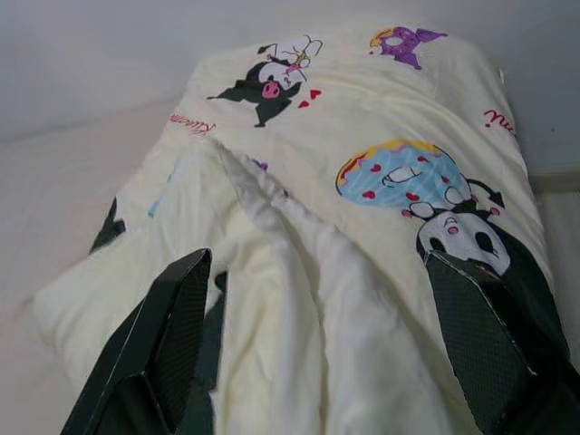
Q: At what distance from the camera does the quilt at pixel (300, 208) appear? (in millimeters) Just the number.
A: 338
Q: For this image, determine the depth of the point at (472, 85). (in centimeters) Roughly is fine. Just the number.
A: 51
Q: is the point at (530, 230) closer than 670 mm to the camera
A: yes
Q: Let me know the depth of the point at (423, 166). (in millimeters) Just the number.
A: 398
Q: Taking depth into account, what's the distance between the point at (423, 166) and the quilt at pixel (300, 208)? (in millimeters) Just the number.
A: 157
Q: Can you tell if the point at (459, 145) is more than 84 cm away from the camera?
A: no
